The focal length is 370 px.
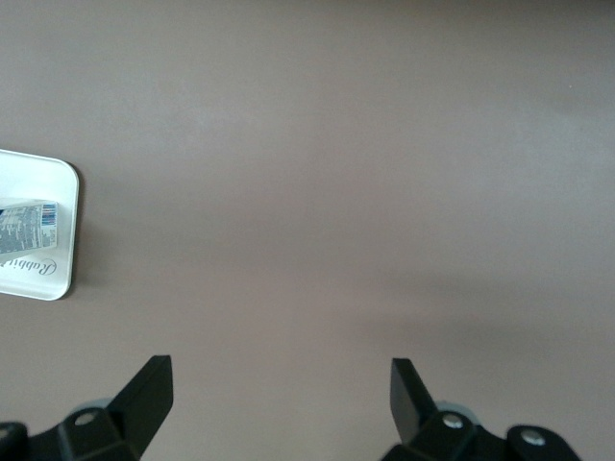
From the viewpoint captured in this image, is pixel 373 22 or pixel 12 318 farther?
pixel 12 318

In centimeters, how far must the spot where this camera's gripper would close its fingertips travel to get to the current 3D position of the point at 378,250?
41.8

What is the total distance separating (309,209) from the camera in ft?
1.83

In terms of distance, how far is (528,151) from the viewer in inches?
21.25

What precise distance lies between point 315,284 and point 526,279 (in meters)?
0.32

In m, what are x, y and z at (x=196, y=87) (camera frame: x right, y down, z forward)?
(-0.165, -0.210, 0.538)

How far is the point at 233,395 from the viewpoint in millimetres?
603

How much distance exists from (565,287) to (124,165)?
697mm

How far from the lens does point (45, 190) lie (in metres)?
0.56

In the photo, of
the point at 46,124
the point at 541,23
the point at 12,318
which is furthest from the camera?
the point at 12,318

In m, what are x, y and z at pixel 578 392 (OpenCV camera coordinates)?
(0.430, 0.257, 0.589)

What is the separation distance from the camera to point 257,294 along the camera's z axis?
1.898ft

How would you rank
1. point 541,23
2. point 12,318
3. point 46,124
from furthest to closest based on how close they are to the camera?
1. point 12,318
2. point 46,124
3. point 541,23

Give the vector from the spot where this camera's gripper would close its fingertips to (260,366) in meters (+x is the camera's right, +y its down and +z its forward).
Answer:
(-0.068, 0.156, 0.431)

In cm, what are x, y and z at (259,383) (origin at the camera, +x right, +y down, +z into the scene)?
(-8.1, 24.6, 59.9)

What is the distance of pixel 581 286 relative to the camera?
566mm

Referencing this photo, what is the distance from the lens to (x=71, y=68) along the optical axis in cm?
53.7

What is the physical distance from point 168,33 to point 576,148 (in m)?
0.61

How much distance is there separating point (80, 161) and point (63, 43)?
0.17 meters

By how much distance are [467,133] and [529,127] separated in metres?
0.09

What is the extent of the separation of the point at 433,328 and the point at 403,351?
60mm

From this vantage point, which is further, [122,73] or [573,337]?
[573,337]

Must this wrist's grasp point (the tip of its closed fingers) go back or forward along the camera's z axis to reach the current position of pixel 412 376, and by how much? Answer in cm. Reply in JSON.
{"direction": "back", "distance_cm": 3.4}

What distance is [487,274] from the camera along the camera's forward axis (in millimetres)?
566

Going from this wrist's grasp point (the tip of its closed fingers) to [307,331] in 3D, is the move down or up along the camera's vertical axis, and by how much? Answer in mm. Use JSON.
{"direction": "down", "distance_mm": 97}

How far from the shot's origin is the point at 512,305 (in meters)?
0.57

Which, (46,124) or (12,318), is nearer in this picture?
(46,124)
